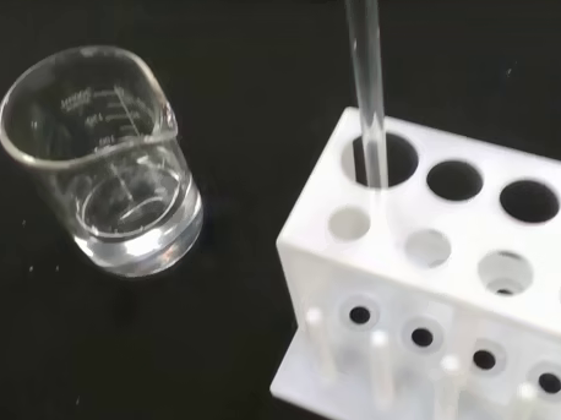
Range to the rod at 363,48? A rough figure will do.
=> 21 cm.
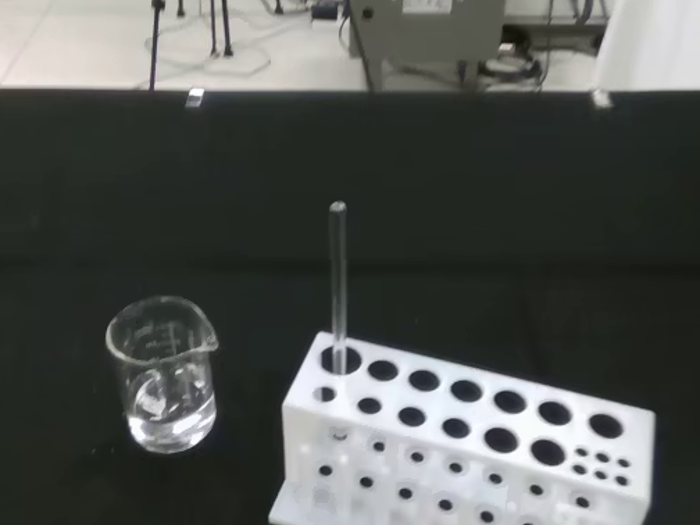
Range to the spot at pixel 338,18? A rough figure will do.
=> 297 cm.
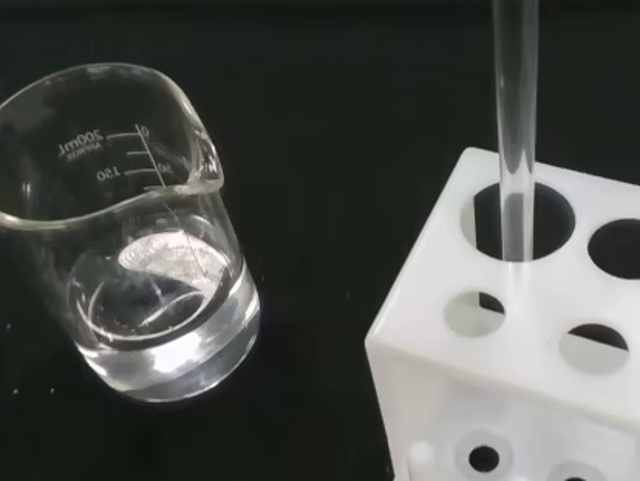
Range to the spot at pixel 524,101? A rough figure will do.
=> 20 cm.
